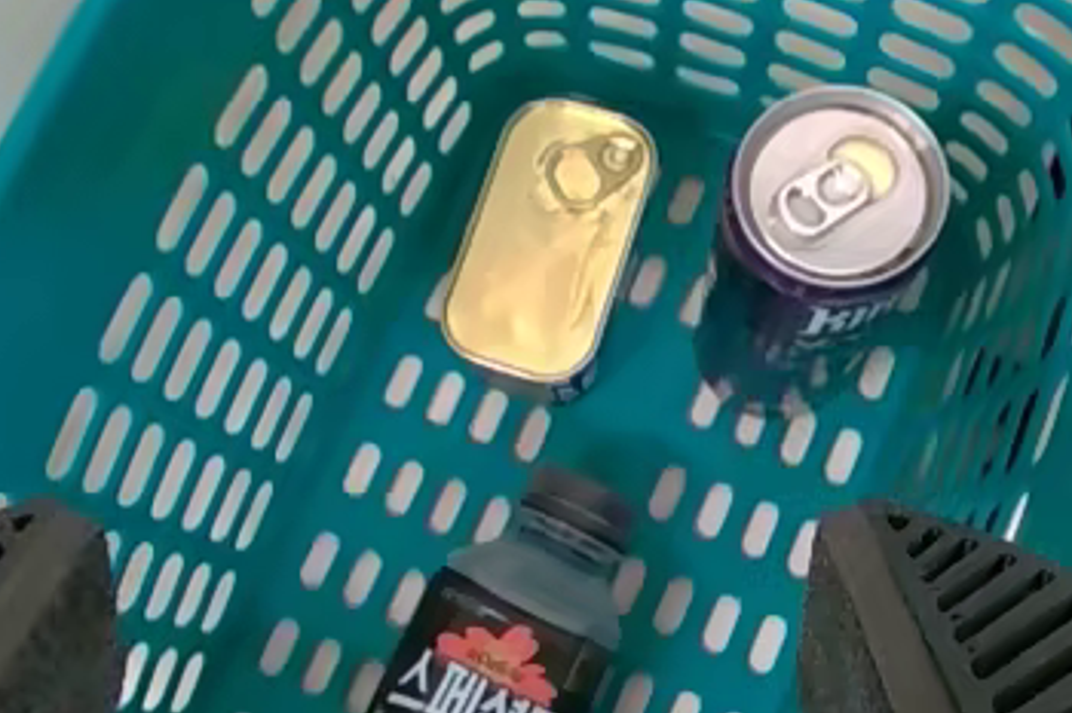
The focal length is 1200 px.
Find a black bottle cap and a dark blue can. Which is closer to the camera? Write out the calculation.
Black bottle cap: at (568, 497), depth ≈ 38.9 cm
Dark blue can: at (834, 200), depth ≈ 30.4 cm
Compare the depths: 30.4 < 38.9
Closer: dark blue can
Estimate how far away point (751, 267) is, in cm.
30.8
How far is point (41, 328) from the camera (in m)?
0.288
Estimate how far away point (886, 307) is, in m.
0.318
